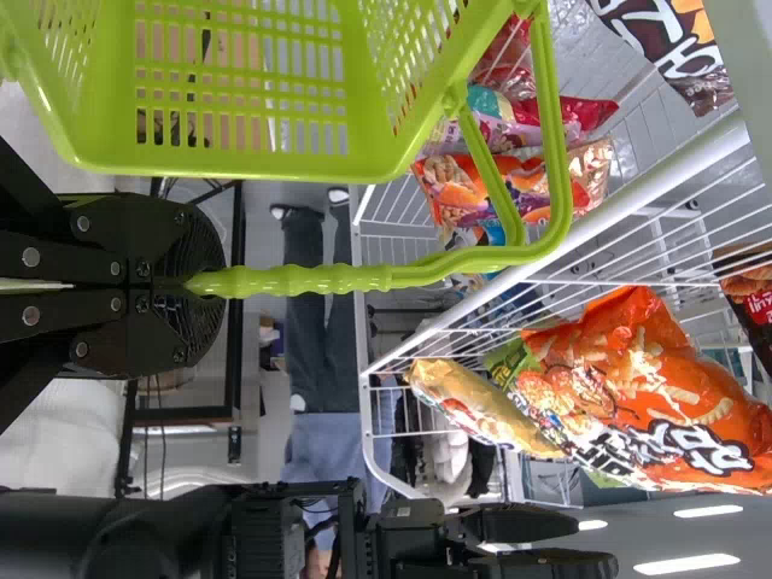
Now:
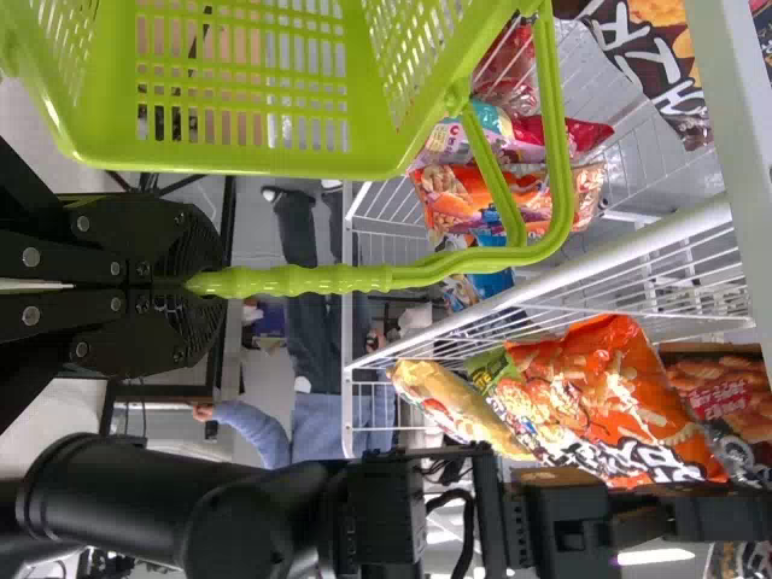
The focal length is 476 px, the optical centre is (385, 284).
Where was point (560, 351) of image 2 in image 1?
[578, 333]
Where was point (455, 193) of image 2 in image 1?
[459, 182]
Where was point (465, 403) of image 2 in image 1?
[486, 401]
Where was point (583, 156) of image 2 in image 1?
[588, 135]
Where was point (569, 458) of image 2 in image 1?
[599, 451]
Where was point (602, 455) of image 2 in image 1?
[633, 443]
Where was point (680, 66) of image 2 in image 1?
[682, 22]
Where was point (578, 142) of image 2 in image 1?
[582, 122]
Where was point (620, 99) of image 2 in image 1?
[624, 73]
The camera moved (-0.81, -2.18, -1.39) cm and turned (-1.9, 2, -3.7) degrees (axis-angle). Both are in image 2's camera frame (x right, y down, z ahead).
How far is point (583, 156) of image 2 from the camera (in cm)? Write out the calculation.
In image 1: (588, 135)
Lens distortion: small
Corrected for the turn = (588, 135) rotated by (1.9, -2, 3.7) degrees = (580, 133)
Disparity in y = 133 − 156 = -23 px
Pixels from centre = 133 − 284 = -151 px
Depth = (focal length × move down − pixels from centre × move ahead) ÷ disparity = (476 × (-2.18) − (-151) × (-1.39)) ÷ (-23) = (-1037.68 − 209.89) ÷ (-23) = -1247.57 ÷ (-23) = 54.2 cm
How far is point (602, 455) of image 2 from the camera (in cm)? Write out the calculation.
In image 1: (633, 443)
Lens distortion: small
Corrected for the turn = (633, 443) rotated by (1.9, -2, 3.7) degrees = (600, 438)
Disparity in y = 438 − 455 = -17 px
Pixels from centre = 438 − 284 = 154 px
Depth = (focal length × move down − pixels from centre × move ahead) ÷ disparity = (476 × (-2.18) − 154 × (-1.39)) ÷ (-17) = (-1037.68 − (-214.06)) ÷ (-17) = -823.62 ÷ (-17) = 48.4 cm
